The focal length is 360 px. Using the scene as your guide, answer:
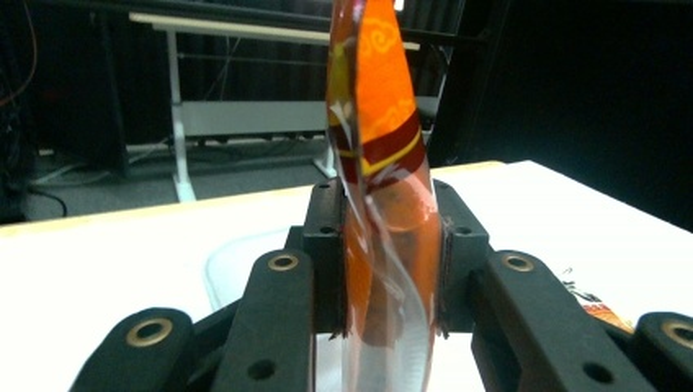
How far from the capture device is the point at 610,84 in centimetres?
107.6

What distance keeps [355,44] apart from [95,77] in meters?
1.570

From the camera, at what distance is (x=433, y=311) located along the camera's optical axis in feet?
0.259

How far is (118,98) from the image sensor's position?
1.301 meters

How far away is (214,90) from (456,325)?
1.898 metres

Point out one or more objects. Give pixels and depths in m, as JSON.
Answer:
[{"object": "packet", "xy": [380, 203], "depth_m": 0.071}]

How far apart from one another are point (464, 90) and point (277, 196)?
129.0cm

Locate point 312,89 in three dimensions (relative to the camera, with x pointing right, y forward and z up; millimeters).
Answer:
(-198, 2088, 634)

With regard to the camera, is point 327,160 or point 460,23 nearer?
point 460,23

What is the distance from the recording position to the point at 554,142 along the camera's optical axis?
1247mm

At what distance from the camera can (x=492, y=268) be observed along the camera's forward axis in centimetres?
7.1

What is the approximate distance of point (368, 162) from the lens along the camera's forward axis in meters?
0.071

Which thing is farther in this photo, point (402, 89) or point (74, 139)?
point (74, 139)

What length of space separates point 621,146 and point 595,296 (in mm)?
979

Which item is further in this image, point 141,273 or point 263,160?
point 263,160

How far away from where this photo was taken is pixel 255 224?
0.360 m

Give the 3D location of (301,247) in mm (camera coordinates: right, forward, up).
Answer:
(-11, 87, -12)

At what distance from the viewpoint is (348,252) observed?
0.077 m
